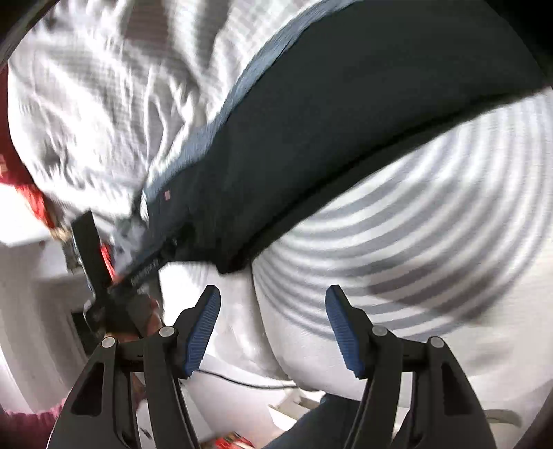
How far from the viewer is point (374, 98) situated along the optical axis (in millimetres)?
113

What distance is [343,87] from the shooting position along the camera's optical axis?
127 millimetres

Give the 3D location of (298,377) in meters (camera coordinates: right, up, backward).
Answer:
(0.035, -0.191, -0.242)

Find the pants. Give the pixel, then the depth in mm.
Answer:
[345, 131], 134 mm

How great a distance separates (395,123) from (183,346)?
16.7cm

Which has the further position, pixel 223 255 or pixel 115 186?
pixel 115 186

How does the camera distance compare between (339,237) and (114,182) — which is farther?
(114,182)

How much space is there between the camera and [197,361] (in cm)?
7.3

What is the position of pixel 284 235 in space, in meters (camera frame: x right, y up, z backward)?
(0.010, 0.001, -0.191)

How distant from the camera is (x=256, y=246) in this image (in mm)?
218

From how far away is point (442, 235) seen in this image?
9.9 cm

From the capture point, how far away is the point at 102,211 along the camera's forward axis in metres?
0.657

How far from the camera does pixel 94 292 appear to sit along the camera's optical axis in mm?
135

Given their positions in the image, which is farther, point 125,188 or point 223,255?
point 125,188

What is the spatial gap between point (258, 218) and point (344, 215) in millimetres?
92

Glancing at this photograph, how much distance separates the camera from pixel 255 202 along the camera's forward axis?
0.697 feet

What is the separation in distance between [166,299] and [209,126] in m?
0.459

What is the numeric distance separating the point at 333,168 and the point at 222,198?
0.155 metres
